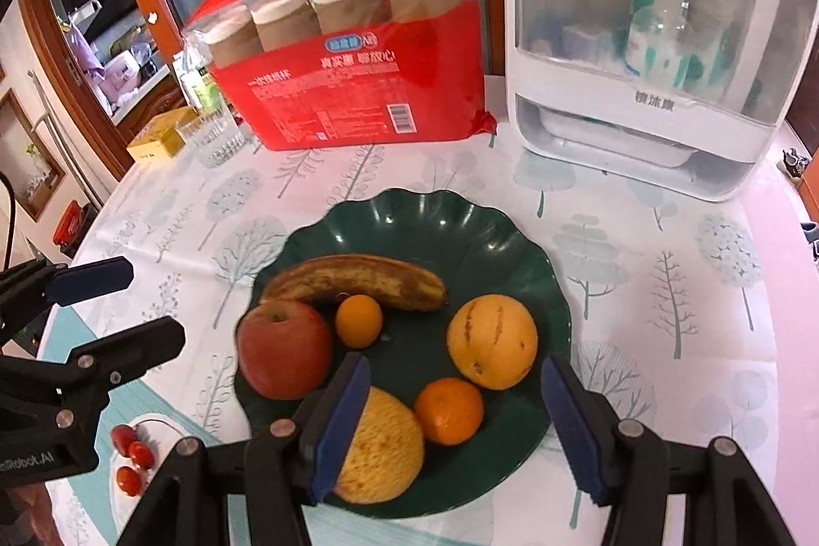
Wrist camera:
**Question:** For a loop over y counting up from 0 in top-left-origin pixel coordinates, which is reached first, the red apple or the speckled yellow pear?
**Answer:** the red apple

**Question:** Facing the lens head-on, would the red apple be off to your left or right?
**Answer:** right

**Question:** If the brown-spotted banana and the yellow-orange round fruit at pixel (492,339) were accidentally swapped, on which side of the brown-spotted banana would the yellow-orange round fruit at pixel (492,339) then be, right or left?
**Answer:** left

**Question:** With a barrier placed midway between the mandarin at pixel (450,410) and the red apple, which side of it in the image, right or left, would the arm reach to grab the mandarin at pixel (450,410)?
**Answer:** right

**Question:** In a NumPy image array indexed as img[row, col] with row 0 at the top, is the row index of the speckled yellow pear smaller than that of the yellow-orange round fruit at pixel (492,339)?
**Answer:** no

